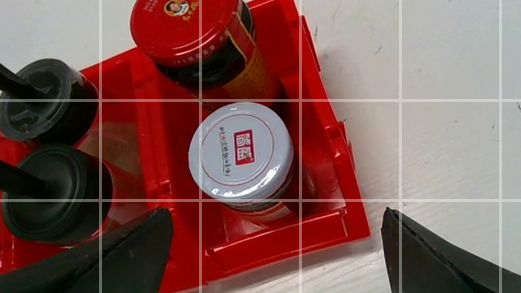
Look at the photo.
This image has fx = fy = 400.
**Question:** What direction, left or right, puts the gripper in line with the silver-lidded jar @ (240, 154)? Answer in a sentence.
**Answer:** Horizontally, the silver-lidded jar @ (240, 154) is offset from the gripper to the left.

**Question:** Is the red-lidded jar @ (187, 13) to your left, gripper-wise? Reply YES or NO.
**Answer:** YES.

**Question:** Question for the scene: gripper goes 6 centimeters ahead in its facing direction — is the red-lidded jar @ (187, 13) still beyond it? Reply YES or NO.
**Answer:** YES.

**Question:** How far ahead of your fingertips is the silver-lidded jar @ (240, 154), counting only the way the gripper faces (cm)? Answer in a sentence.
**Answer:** The forward distance from the fingertips along the approach axis to the silver-lidded jar @ (240, 154) is 6.8 centimeters.

